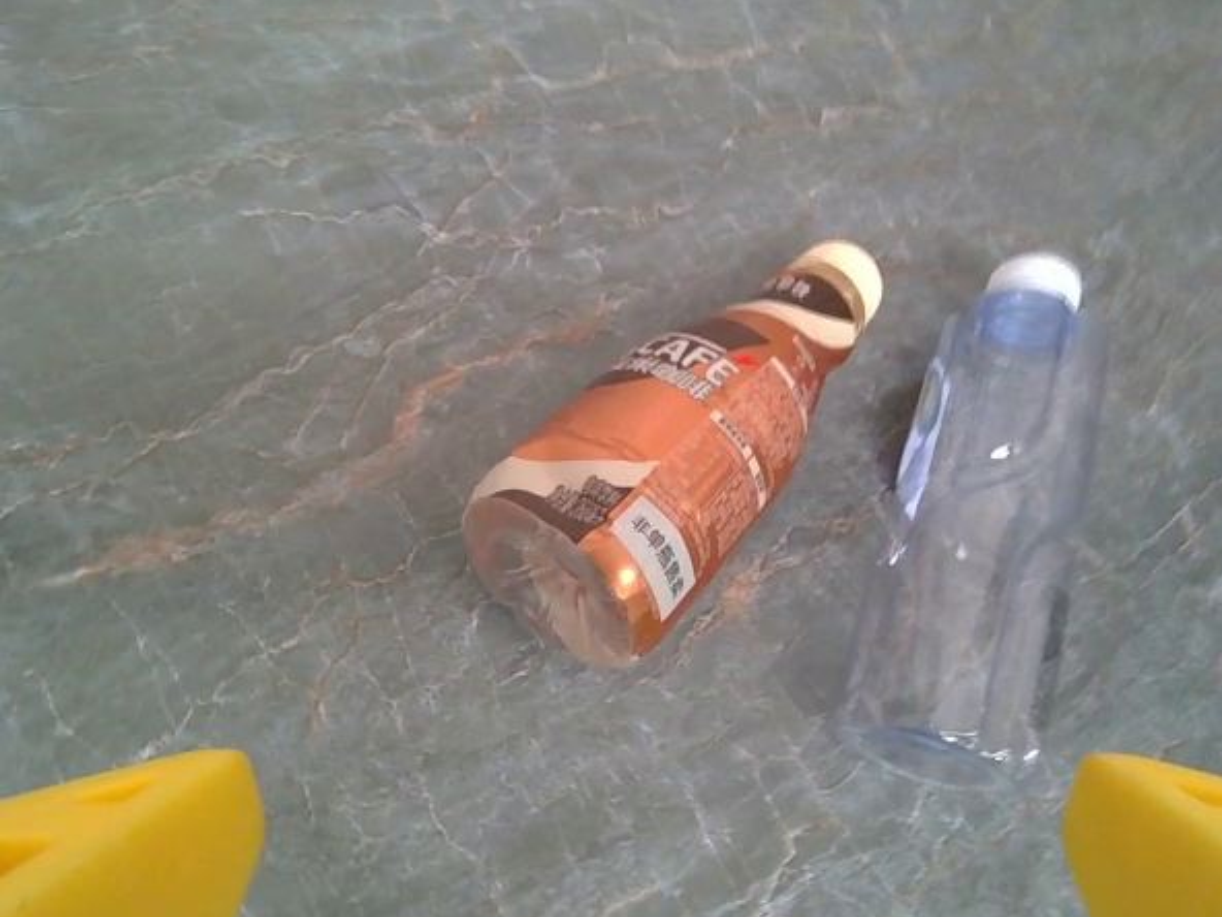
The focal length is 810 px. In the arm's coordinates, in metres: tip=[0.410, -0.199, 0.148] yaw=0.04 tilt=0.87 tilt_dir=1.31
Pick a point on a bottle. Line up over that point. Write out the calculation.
Bottle: at (607, 519)
Where the gripper would land: (500, 798)
Gap right in the picture: about 0.011 m
Gap up in the picture: about 0.058 m
Picture right, in the arm's axes = (cos(yaw), sin(yaw)) = (cos(0.04), sin(0.04)) = (0.999, 0.040)
Picture up, in the arm's axes = (-sin(yaw), cos(yaw)) = (-0.040, 0.999)
Move = gap right * picture right + gap up * picture up = 0.011 * (0.999, 0.040) + 0.058 * (-0.040, 0.999) = (0.009, 0.058) m
Target = tip + move = (0.410, -0.199) + (0.009, 0.058) = (0.419, -0.141) m
Distance to move = sqrt(0.009^2 + 0.058^2) = 0.059 m
Lined up already (within 0.02 m)? 0.059 >= 0.02, so no
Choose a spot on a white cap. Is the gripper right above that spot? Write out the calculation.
White cap: at (1035, 271)
Where the gripper would land: (500, 798)
Gap right in the picture: about 0.168 m
Gap up in the picture: about 0.169 m
Picture right, in the arm's axes = (cos(yaw), sin(yaw)) = (cos(0.04), sin(0.04)) = (0.999, 0.040)
Picture up, in the arm's axes = (-sin(yaw), cos(yaw)) = (-0.040, 0.999)
Move = gap right * picture right + gap up * picture up = 0.168 * (0.999, 0.040) + 0.169 * (-0.040, 0.999) = (0.161, 0.176) m
Target = tip + move = (0.410, -0.199) + (0.161, 0.176) = (0.571, -0.023) m
Distance to move = sqrt(0.161^2 + 0.176^2) = 0.239 m
Lined up (within 0.02 m)? 0.239 >= 0.02, so no
